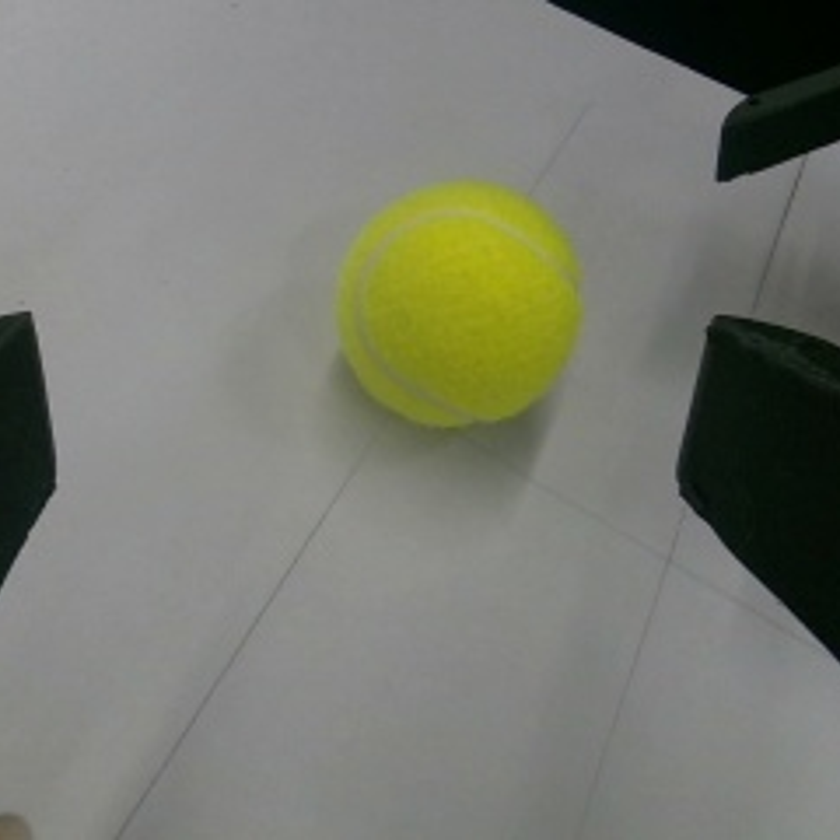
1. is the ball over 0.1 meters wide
No
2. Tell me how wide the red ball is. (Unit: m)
I don't see the red ball anywhere in the frame.
